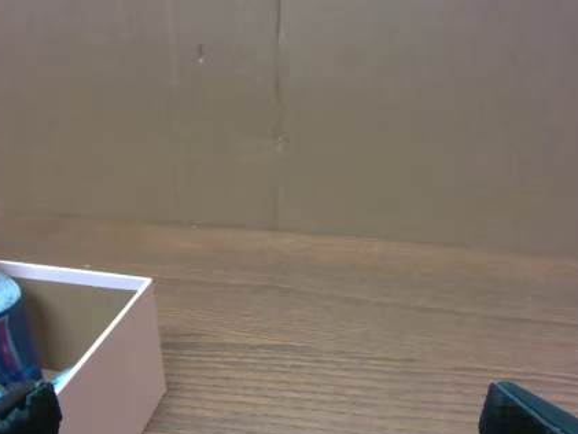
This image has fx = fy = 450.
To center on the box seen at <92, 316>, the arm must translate left.
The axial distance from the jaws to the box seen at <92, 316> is 21.3 centimetres.
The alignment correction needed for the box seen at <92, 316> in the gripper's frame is 13.2 centimetres left and 11.9 centimetres down.
